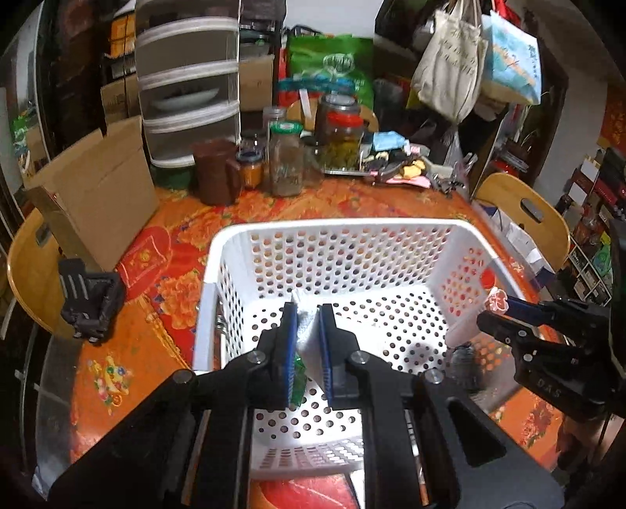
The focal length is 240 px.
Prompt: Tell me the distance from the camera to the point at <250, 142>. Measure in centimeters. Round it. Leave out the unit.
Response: 48

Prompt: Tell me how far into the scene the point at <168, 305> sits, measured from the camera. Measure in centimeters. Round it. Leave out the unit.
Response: 29

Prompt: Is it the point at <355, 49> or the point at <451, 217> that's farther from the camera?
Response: point at <355, 49>

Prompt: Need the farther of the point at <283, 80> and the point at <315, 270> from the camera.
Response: point at <283, 80>

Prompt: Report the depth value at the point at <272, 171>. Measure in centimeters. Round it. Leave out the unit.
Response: 45

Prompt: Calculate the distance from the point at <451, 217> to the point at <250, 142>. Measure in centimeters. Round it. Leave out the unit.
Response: 49

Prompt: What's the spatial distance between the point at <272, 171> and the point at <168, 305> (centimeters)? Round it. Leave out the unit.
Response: 31

